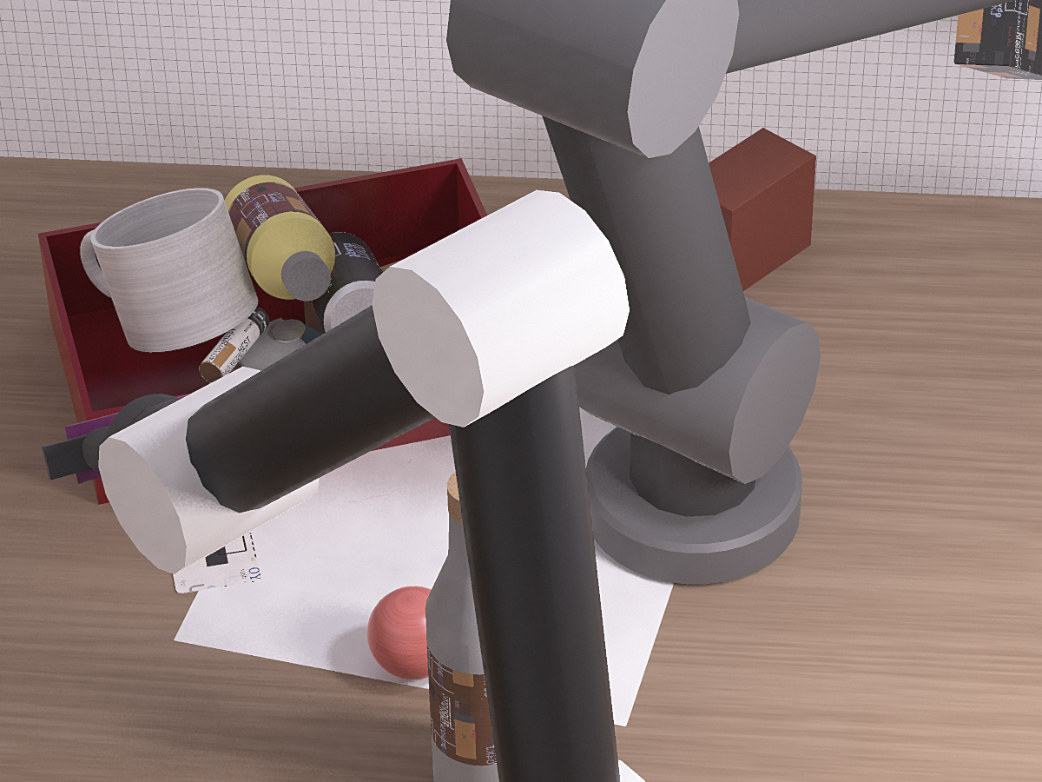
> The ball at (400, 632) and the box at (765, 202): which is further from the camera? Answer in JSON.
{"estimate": "box"}
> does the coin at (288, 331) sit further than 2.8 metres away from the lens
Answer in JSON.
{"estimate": false}
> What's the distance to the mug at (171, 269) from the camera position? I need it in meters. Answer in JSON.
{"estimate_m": 1.94}
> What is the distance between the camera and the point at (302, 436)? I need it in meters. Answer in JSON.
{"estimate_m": 1.42}
